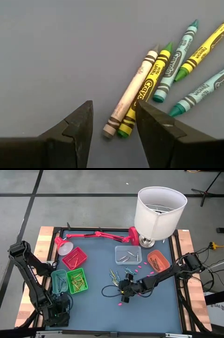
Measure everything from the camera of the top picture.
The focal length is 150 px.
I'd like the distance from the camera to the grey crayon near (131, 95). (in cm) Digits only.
11.7

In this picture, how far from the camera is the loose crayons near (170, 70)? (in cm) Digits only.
13.0

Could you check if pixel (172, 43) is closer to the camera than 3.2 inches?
Nope.

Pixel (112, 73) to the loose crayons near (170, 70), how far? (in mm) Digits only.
48

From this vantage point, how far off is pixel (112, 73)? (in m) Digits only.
0.131

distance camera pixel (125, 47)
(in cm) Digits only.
14.0

